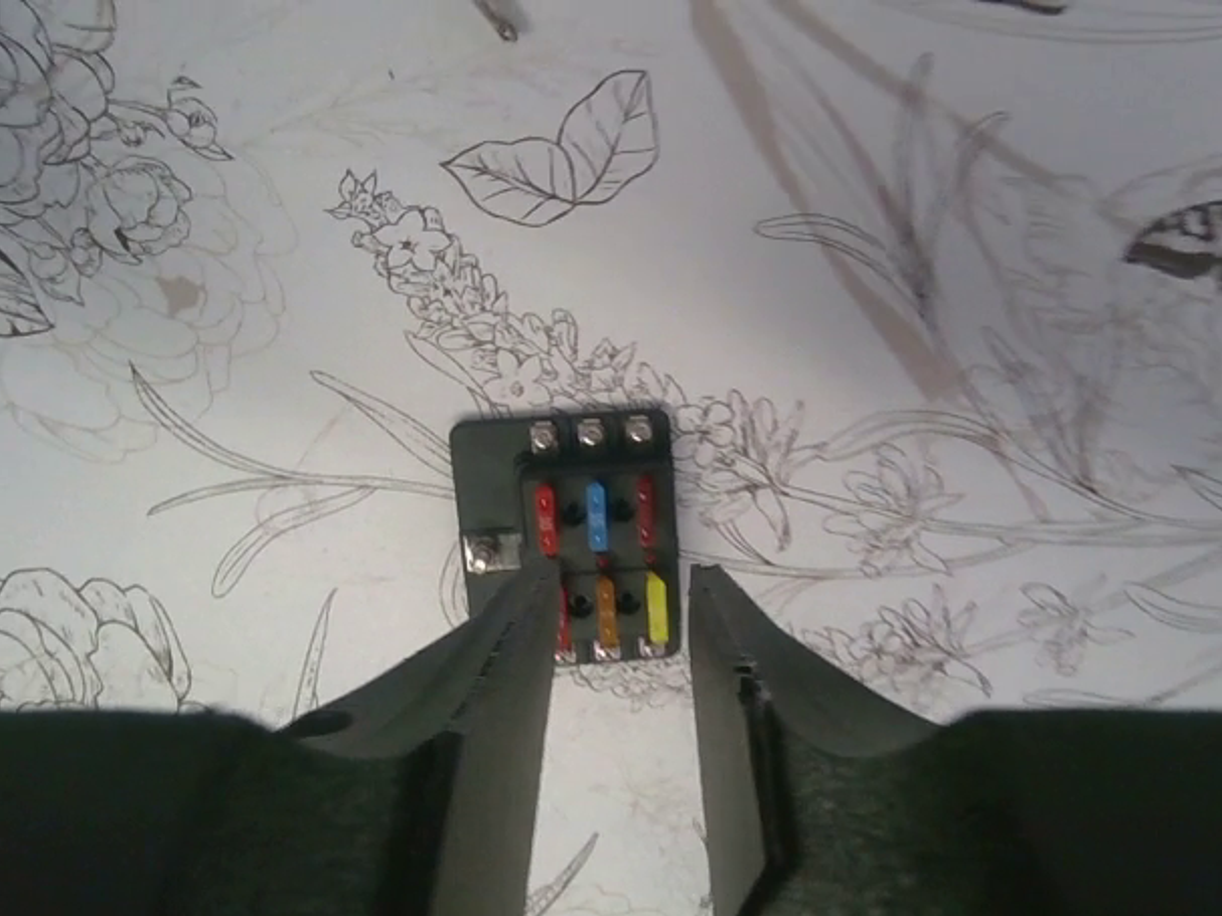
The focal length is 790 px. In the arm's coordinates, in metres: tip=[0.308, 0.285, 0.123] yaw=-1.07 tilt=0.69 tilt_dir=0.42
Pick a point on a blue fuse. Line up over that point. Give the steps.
Blue fuse: at (598, 532)
Where the gripper would land: (598, 491)
Gap right in the picture ~ 0.000 m
Gap up in the picture ~ -0.013 m
Picture right, in the arm's axes = (cos(yaw), sin(yaw)) = (cos(-1.07), sin(-1.07)) = (0.480, -0.877)
Picture up, in the arm's axes = (-sin(yaw), cos(yaw)) = (0.877, 0.480)
Move = gap right * picture right + gap up * picture up = 0.000 * (0.480, -0.877) + (-0.013) * (0.877, 0.480) = (-0.011, -0.006) m
Goal = tip + move = (0.308, 0.285) + (-0.011, -0.006) = (0.297, 0.279) m
Length of the move = sqrt((-0.011)**2 + (-0.006)**2) = 0.013 m
Lined up before the move (within 0.02 m)? 0.013 < 0.02, so yes
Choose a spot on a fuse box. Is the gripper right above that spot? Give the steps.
Fuse box: at (572, 488)
Where the gripper would land: (598, 491)
Gap right in the picture ~ -0.008 m
Gap up in the picture ~ 0.000 m
Picture right, in the arm's axes = (cos(yaw), sin(yaw)) = (cos(-1.07), sin(-1.07)) = (0.480, -0.877)
Picture up, in the arm's axes = (-sin(yaw), cos(yaw)) = (0.877, 0.480)
Move = gap right * picture right + gap up * picture up = -0.008 * (0.480, -0.877) + 0.000 * (0.877, 0.480) = (-0.004, 0.007) m
Goal = tip + move = (0.308, 0.285) + (-0.004, 0.007) = (0.304, 0.292) m
Length of the move = sqrt((-0.004)**2 + 0.007**2) = 0.008 m
Lined up (within 0.02 m)? 0.008 < 0.02, so yes
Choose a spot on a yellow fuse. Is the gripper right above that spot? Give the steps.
Yellow fuse: at (657, 592)
Where the gripper would land: (598, 491)
Gap right in the picture ~ 0.017 m
Gap up in the picture ~ -0.031 m
Picture right, in the arm's axes = (cos(yaw), sin(yaw)) = (cos(-1.07), sin(-1.07)) = (0.480, -0.877)
Picture up, in the arm's axes = (-sin(yaw), cos(yaw)) = (0.877, 0.480)
Move = gap right * picture right + gap up * picture up = 0.017 * (0.480, -0.877) + (-0.031) * (0.877, 0.480) = (-0.019, -0.030) m
Goal = tip + move = (0.308, 0.285) + (-0.019, -0.030) = (0.289, 0.255) m
Length of the move = sqrt((-0.019)**2 + (-0.030)**2) = 0.036 m
Lined up (within 0.02 m)? 0.036 >= 0.02, so no
